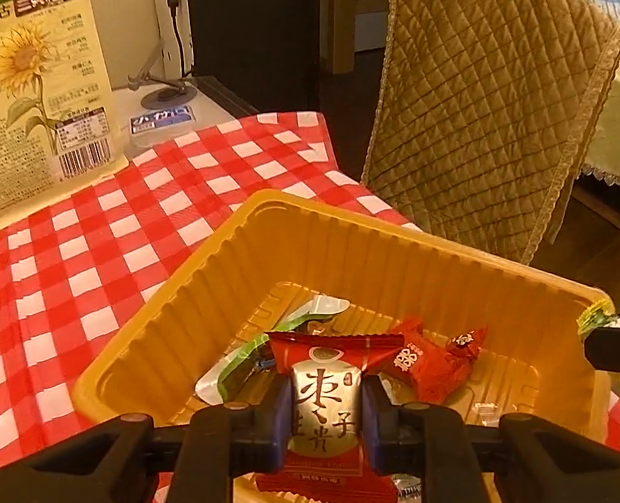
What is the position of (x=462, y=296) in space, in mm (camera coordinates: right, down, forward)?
(105, 30, 310)

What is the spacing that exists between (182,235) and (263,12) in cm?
65.3

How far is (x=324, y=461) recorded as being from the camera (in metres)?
0.136

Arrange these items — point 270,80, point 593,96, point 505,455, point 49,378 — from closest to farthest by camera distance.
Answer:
point 505,455, point 49,378, point 593,96, point 270,80

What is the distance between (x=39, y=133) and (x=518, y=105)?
2.215ft

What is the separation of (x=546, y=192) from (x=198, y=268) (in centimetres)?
59.5

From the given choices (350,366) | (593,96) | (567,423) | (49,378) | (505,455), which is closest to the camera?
(505,455)

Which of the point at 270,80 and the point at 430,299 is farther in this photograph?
the point at 270,80

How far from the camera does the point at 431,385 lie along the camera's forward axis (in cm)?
27.7

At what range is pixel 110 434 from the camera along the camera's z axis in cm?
8.7

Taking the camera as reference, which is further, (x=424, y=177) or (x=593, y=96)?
(x=424, y=177)

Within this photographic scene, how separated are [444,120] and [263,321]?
602mm

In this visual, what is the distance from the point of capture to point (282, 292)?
366 mm

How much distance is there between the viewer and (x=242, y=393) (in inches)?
11.28

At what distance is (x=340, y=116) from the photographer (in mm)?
2326

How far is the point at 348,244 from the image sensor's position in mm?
337

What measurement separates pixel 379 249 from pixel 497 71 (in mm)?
522

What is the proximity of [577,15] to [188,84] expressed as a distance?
608 mm

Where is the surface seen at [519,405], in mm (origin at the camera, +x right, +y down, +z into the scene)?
(141, 103, 281)

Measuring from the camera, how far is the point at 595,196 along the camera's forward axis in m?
1.687

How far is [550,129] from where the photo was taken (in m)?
0.632

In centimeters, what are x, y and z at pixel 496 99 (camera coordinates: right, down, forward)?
(30.3, -25.3, 70.1)

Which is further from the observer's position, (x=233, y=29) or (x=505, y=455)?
(x=233, y=29)
